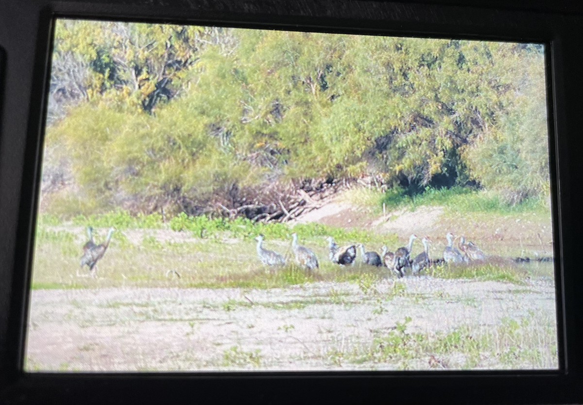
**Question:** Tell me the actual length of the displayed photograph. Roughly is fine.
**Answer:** 6 cm

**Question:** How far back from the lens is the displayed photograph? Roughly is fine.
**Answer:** 8 cm

